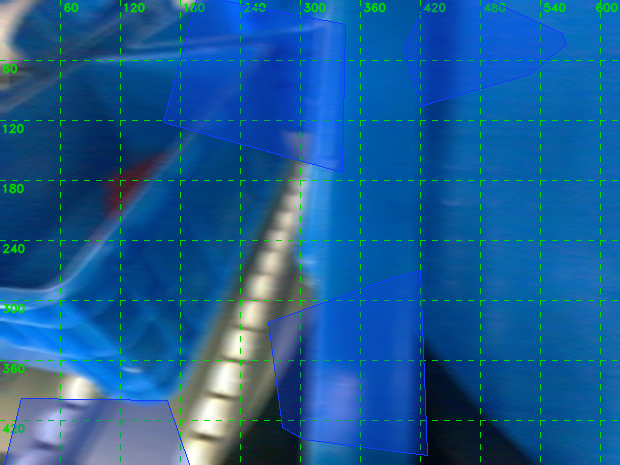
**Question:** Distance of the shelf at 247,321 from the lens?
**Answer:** 40.3cm

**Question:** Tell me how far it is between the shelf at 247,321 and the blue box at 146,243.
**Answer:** 14.2cm

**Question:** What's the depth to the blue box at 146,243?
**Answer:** 30.2cm

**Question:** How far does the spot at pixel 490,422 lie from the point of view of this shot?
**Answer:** 6.8cm

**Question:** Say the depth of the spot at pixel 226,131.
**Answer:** 42.5cm

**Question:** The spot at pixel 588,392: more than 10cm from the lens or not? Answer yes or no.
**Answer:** Yes

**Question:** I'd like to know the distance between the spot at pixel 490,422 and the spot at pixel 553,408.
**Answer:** 16.1cm

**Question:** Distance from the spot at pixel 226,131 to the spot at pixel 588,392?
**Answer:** 38.3cm

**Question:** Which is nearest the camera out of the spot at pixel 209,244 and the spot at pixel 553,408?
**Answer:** The spot at pixel 553,408

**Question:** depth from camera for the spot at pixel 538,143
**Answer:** 21.5cm

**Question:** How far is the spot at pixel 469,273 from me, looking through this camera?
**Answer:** 21.3cm

